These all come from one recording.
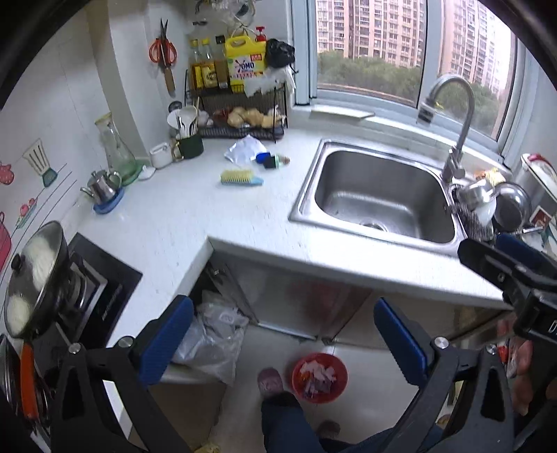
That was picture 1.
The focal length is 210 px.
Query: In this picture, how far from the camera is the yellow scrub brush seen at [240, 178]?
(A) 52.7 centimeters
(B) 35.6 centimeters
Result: A
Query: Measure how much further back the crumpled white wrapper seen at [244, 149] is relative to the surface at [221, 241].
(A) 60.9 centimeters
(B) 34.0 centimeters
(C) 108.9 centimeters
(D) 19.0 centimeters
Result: D
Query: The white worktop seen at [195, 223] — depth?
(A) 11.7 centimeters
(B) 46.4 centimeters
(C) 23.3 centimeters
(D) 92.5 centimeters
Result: B
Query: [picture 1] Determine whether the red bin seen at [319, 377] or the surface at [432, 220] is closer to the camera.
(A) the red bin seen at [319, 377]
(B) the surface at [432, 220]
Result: B
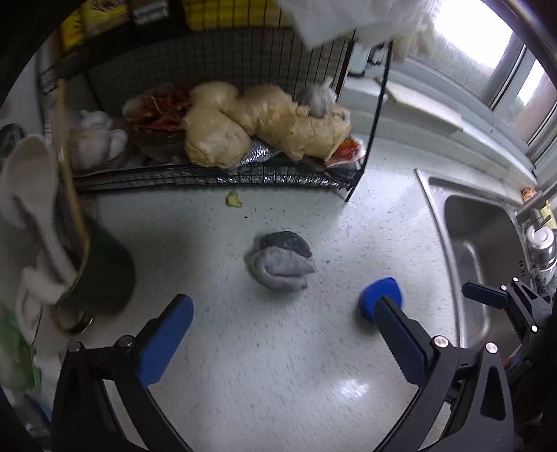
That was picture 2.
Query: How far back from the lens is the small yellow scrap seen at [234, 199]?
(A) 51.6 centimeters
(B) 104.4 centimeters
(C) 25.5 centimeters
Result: C
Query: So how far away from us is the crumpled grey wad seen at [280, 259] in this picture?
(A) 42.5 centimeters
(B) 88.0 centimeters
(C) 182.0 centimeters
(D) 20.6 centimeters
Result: D
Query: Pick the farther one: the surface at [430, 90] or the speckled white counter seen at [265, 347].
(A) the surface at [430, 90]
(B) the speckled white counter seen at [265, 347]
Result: A
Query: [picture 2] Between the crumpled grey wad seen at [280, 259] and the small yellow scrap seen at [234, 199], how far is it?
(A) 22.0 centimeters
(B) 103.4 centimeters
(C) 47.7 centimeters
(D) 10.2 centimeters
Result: D
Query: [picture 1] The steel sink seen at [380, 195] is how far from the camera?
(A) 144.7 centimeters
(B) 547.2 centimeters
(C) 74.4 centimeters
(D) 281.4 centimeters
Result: C
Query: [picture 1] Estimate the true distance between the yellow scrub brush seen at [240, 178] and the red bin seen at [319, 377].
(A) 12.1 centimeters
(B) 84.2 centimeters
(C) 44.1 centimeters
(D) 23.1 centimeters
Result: B
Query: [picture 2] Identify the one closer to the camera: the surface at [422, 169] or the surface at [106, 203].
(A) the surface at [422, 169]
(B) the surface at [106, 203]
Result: B
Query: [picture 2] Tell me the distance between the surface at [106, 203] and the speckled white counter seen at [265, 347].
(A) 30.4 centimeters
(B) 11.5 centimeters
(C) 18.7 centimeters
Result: A
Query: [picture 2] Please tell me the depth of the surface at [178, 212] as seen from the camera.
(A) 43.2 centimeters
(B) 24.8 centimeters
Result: B
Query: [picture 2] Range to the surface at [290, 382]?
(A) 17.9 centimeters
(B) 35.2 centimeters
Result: A
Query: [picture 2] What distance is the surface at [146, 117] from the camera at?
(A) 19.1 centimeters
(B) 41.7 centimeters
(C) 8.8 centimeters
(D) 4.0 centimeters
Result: A
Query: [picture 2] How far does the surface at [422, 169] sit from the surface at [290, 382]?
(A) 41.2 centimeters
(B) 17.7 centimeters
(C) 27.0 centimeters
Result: A
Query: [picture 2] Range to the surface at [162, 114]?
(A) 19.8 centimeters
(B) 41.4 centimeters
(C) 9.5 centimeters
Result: A
